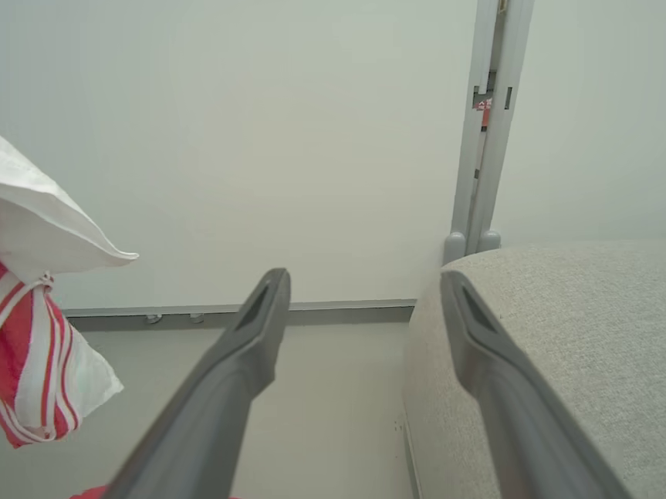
Seen from the camera, point (207, 77) lies at a depth of 559 millimeters.
The z-distance from the camera to point (642, 361) is 273 millimeters.
Going straight from point (428, 86) to point (207, 77) covers 327 millimeters.
The depth of point (79, 79) is 560 millimeters.
The estimated depth of point (41, 109) from the camera is 581 millimeters.
From where the picture was taken, point (9, 116) is about 586 millimeters away.
From the viewpoint, point (428, 86) is farther than point (575, 363) by approximately 275 millimeters.
